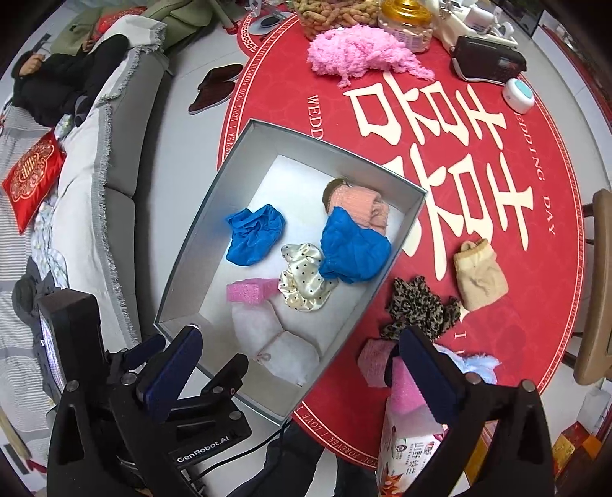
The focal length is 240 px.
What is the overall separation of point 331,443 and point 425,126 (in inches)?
20.15

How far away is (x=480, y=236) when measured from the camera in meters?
0.252

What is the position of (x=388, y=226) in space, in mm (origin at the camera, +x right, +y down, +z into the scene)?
(113, -44, 283)

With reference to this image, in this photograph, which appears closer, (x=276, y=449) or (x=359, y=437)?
(x=359, y=437)

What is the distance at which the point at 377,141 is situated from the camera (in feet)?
0.948

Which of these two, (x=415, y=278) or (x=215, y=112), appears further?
(x=215, y=112)

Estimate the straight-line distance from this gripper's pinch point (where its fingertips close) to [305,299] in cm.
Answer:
15.5

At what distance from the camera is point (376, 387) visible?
0.930 feet

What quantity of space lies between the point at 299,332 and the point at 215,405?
0.650 feet

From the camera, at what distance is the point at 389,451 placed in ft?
0.644

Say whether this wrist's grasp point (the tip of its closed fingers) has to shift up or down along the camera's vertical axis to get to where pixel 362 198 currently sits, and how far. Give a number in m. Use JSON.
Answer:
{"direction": "up", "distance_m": 0.103}

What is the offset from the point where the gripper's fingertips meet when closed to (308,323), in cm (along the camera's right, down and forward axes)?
(1.1, 4.7, 17.7)

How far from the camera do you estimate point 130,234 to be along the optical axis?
2.513 ft

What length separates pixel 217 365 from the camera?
0.261m

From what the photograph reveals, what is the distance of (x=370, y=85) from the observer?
0.948 ft

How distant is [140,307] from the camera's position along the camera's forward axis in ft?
3.126

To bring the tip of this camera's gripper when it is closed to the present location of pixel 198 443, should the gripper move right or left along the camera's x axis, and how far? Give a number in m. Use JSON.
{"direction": "left", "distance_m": 0.058}

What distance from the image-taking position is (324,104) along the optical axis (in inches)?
12.11

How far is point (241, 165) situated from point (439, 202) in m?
0.260

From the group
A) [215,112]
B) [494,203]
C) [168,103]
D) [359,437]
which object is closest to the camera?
[494,203]

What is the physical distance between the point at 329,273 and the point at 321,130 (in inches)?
8.38

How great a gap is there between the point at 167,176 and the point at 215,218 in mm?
883

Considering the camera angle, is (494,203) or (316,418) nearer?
(494,203)

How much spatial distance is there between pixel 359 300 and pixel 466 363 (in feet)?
0.572

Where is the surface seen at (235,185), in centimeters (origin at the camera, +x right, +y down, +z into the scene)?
(-8.1, -9.4, 27.6)

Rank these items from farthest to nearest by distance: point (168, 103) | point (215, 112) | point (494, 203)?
point (168, 103), point (215, 112), point (494, 203)

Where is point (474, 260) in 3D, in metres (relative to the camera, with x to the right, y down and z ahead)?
(0.203, 0.000, 0.220)
